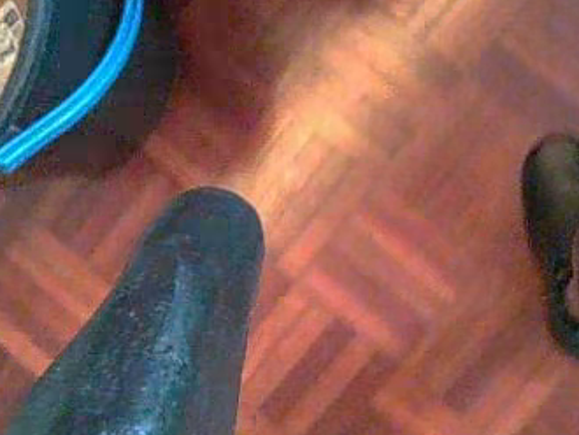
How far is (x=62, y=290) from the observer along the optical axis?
2.466 ft

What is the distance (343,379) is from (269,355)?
0.075 metres

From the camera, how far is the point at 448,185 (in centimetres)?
64.8

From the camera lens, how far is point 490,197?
2.100ft

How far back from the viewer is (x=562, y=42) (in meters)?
0.612

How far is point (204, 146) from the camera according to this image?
70.2cm

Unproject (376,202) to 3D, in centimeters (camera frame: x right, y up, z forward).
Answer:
(8.2, 1.4, 66.5)

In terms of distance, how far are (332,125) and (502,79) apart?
0.163 m

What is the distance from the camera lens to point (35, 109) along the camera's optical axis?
0.436 metres

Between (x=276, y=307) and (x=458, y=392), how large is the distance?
7.50 inches

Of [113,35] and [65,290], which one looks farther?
[65,290]

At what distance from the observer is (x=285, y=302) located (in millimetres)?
696

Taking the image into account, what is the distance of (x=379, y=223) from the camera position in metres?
0.667

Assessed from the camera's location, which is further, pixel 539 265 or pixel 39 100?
pixel 539 265

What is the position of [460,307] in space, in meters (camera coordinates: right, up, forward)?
(0.160, -0.084, 0.655)

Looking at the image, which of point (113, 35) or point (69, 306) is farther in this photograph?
point (69, 306)

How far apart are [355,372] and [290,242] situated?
13.8 centimetres

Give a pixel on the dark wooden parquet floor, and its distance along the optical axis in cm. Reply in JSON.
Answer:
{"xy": [386, 211], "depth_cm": 66.4}
